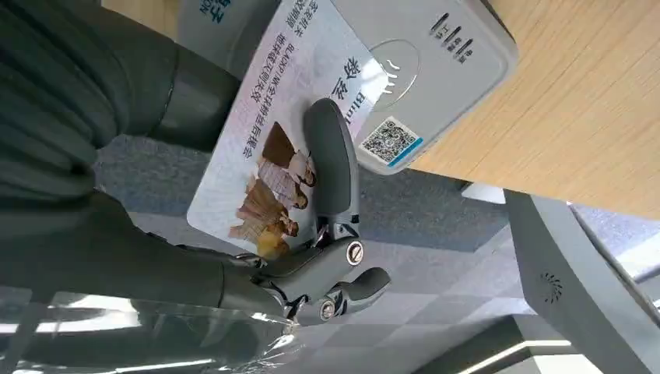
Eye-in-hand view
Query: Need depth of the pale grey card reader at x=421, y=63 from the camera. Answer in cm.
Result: 13.4 centimetres
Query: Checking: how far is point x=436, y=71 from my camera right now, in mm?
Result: 138 millimetres
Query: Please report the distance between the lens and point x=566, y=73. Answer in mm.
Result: 184 millimetres
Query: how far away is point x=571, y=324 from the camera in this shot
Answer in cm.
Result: 103.3 centimetres
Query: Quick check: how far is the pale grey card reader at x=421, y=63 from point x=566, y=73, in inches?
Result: 4.2 inches
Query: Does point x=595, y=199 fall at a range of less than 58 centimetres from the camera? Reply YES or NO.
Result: YES
